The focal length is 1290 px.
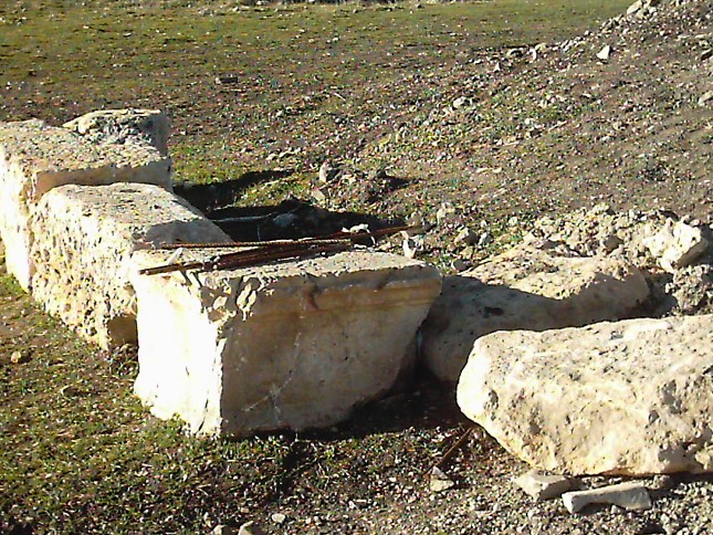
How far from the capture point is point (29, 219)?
8.36 meters

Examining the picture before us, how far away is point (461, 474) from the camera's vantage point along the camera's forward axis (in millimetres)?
5696

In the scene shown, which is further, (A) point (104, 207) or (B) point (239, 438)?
(A) point (104, 207)

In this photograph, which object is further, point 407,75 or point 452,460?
point 407,75

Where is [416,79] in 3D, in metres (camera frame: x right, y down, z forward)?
(0.65, -2.07, 14.18)

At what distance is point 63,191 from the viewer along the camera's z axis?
7.90 meters

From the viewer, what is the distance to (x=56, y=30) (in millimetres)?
18261

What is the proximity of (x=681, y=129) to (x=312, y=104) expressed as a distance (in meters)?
5.44

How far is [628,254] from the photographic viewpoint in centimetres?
702

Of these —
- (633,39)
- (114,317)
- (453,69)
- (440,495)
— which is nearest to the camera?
(440,495)

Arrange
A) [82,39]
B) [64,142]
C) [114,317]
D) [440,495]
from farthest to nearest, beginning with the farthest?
[82,39]
[64,142]
[114,317]
[440,495]

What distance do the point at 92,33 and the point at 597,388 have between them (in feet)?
46.5

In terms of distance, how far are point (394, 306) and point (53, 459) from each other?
5.84 ft

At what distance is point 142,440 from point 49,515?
2.34ft

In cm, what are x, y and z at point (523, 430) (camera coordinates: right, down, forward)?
(71, 69, 543)

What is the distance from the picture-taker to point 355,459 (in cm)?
591

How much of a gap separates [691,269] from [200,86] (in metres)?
9.41

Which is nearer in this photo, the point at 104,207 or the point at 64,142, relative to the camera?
the point at 104,207

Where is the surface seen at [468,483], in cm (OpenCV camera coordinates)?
(49, 94, 561)

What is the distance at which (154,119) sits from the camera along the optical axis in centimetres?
1039

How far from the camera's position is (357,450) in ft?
19.6

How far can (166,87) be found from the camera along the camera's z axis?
15116 mm

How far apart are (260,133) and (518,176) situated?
4148 mm
